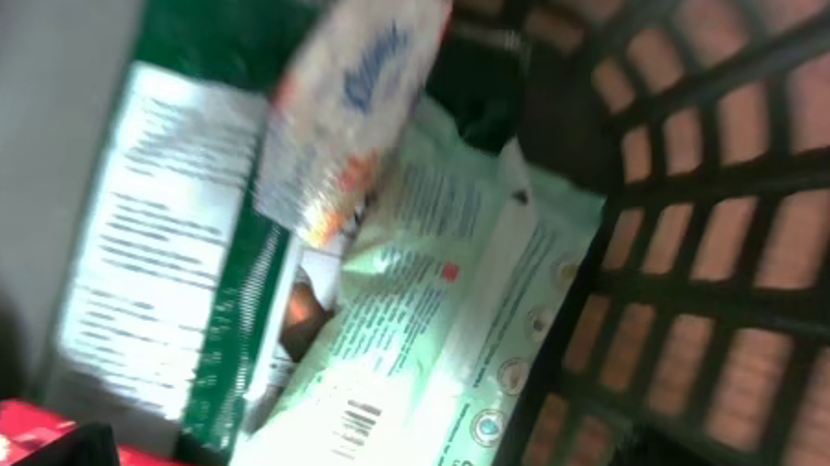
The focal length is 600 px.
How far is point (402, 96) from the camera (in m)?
0.145
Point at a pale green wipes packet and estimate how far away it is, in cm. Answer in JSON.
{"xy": [381, 433], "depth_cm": 18.7}
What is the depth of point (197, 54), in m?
0.208
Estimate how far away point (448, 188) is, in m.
0.195
